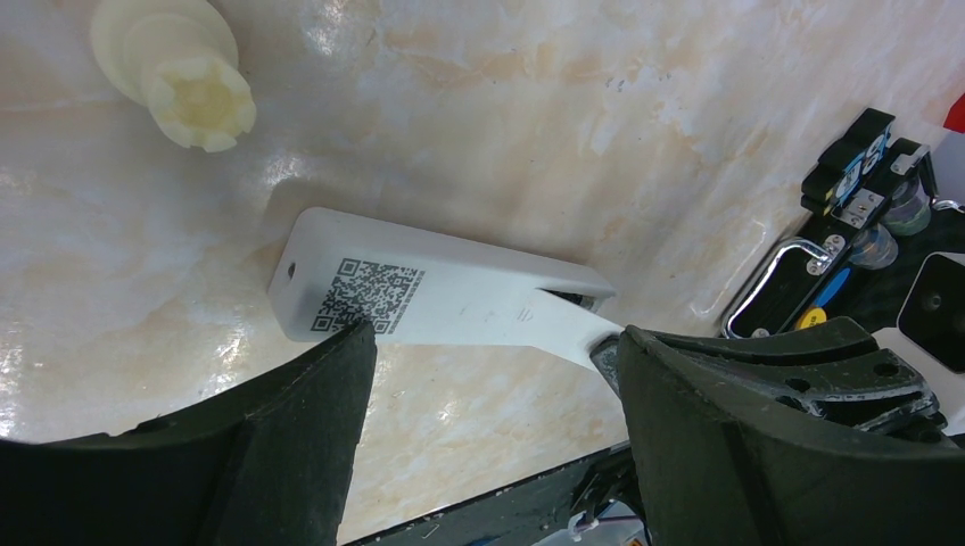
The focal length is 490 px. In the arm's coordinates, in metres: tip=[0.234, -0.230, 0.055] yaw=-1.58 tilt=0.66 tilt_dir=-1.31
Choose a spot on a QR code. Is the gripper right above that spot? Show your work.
QR code: pixel (373, 289)
Where the gripper would land: (449, 295)
Gap right in the picture ≈ -0.024 m
Gap up in the picture ≈ 0.015 m
Picture right, in the arm's axes = (cos(yaw), sin(yaw)) = (cos(-1.58), sin(-1.58)) = (-0.009, -1.000)
Picture up, in the arm's axes = (-sin(yaw), cos(yaw)) = (1.000, -0.009)
Move = gap right × picture right + gap up × picture up = -0.024 × (-0.009, -1.000) + 0.015 × (1.000, -0.009) = (0.015, 0.024) m
Goal = tip + move = (0.234, -0.230) + (0.015, 0.024) = (0.249, -0.206) m
Length of the move = √(0.015² + 0.024²) = 0.028 m
Lined up (within 0.02 m)? 0.028 ≥ 0.02, so no
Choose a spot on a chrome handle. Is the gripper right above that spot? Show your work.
Chrome handle: pixel (796, 243)
Where the gripper would land: (449, 295)
Gap right in the picture ≈ 0.324 m
Gap up in the picture ≈ -0.123 m, ignoring height (the point only appears above the landing spot because of the viewpoint)
Picture right, in the arm's axes = (cos(yaw), sin(yaw)) = (cos(-1.58), sin(-1.58)) = (-0.009, -1.000)
Picture up, in the arm's axes = (-sin(yaw), cos(yaw)) = (1.000, -0.009)
Move = gap right × picture right + gap up × picture up = 0.324 × (-0.009, -1.000) + (-0.123) × (1.000, -0.009) = (-0.126, -0.323) m
Goal = tip + move = (0.234, -0.230) + (-0.126, -0.323) = (0.108, -0.553) m
Length of the move = √((-0.126)² + (-0.323)²) = 0.347 m
Lined up (within 0.02 m)? 0.347 ≥ 0.02, so no
